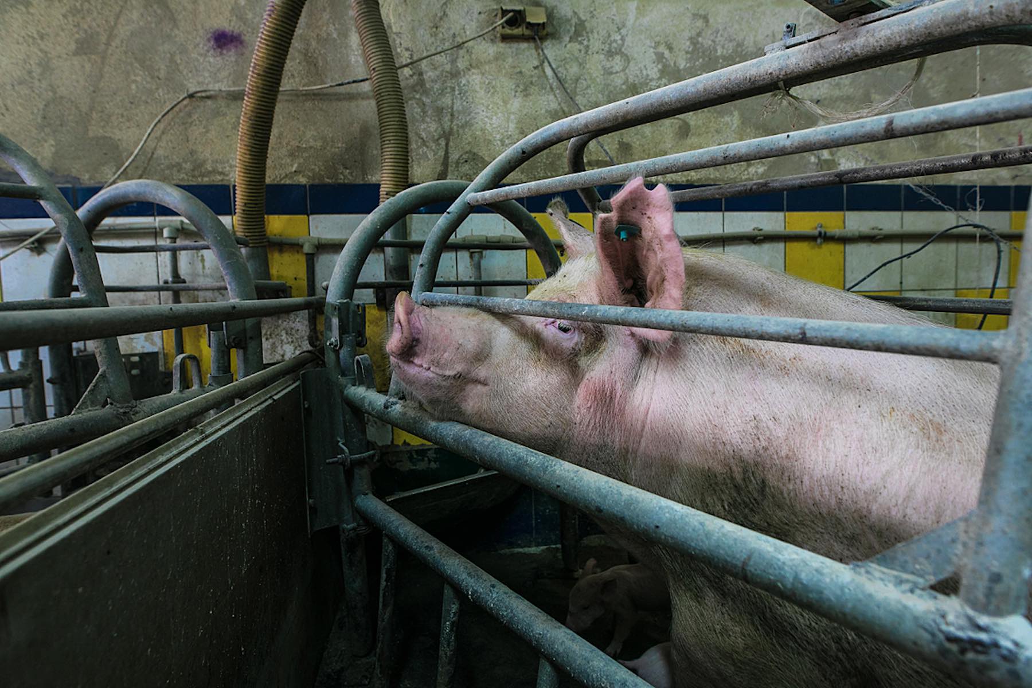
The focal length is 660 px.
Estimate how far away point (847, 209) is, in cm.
217.8
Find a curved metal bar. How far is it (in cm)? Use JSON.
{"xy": [385, 223], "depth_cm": 113.7}
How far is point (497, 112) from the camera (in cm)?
202.9
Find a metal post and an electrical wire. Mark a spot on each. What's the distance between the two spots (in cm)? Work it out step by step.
Metal post: pixel (175, 281), depth ≈ 184.5 cm
Electrical wire: pixel (286, 91), depth ≈ 194.7 cm
Gap across the image ≈ 62.9 cm
Depth gap = 194.7 - 184.5 = 10.2 cm
Total distance = √(gap across the image² + depth gap²) = √(62.9² + 10.2²) = 63.7 cm
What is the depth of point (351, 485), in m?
1.097
